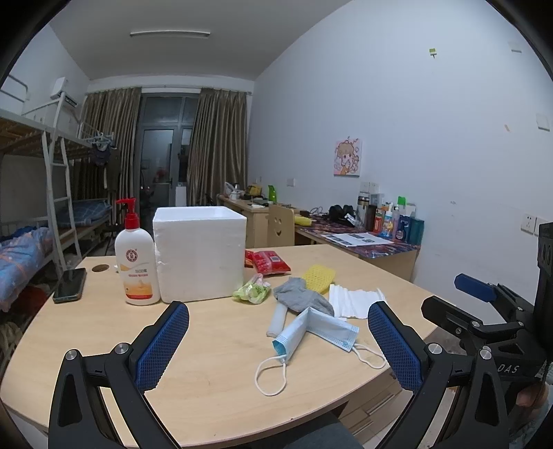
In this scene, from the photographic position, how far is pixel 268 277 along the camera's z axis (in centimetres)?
53.1

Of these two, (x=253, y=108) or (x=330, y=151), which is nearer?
(x=330, y=151)

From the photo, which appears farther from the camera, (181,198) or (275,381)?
(181,198)

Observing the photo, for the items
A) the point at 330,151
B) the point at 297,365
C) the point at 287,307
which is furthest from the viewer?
the point at 330,151

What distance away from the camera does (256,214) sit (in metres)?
1.874

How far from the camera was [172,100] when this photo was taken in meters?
2.975

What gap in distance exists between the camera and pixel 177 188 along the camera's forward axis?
344.4cm

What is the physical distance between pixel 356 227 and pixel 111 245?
3292mm

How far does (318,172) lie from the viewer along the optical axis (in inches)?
74.66

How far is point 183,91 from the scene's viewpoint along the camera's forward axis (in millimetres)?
2914

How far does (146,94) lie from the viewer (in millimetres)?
2621

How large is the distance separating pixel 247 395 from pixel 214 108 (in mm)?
4139

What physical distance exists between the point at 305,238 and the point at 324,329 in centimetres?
96.5

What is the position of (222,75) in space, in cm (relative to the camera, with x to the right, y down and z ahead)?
(-106.5, -315.2, 307.0)

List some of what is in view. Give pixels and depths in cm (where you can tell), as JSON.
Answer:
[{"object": "phone", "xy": [69, 285]}, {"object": "lotion bottle", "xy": [137, 266], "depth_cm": 31.3}, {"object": "white foam box", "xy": [201, 252], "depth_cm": 36.3}, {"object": "pale wooden table", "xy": [213, 362], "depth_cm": 24.1}]

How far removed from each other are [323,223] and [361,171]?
511mm

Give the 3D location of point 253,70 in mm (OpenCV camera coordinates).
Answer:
(-450, -3108, 2970)

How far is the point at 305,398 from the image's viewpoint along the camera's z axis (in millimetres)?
196
